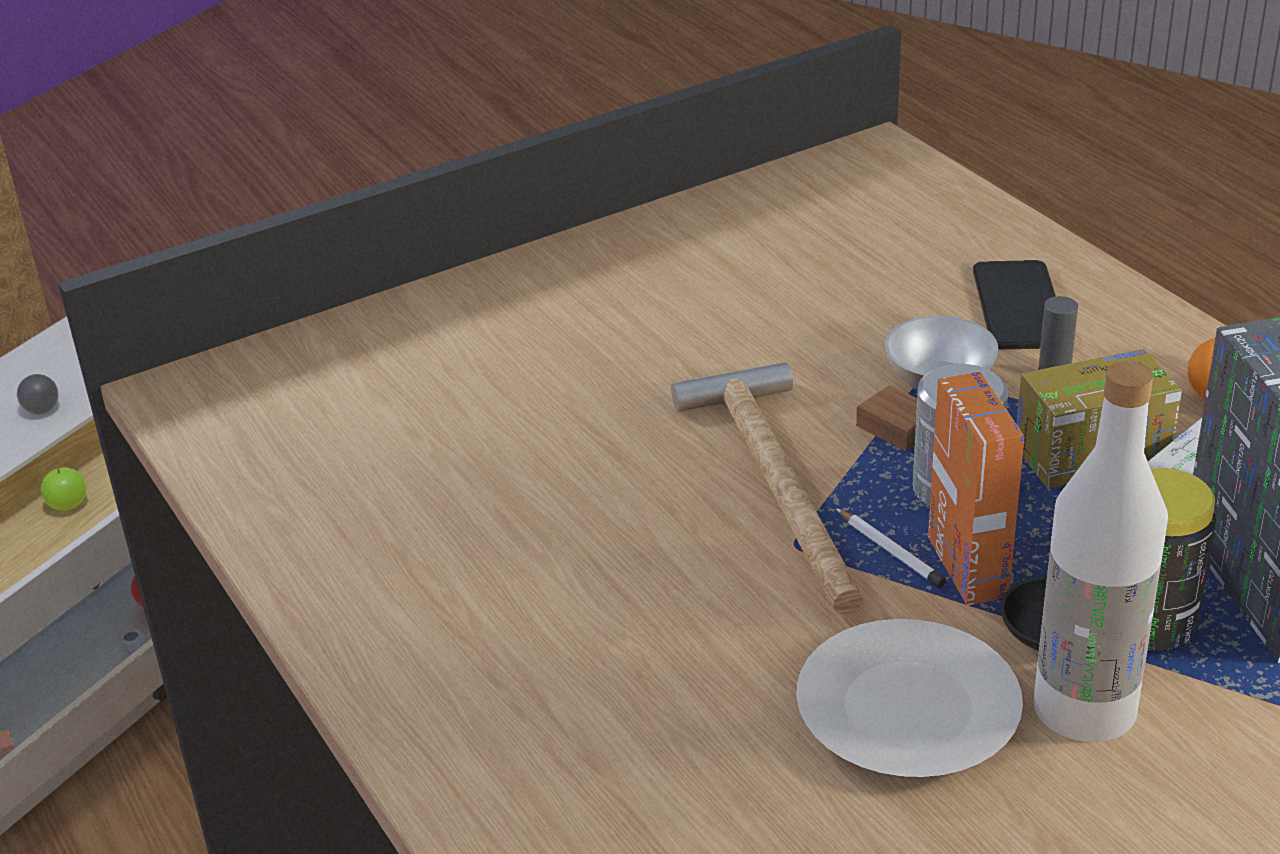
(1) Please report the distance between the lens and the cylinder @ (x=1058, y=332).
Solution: Roughly 1.71 meters from the viewpoint.
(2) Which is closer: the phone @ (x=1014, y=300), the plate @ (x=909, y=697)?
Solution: The plate is in front.
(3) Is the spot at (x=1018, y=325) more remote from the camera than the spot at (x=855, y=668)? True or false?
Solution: true
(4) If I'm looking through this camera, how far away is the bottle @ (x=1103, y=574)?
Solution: Roughly 1.28 meters from the viewpoint.
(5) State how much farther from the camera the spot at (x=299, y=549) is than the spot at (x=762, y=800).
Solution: Around 0.25 meters, I think.
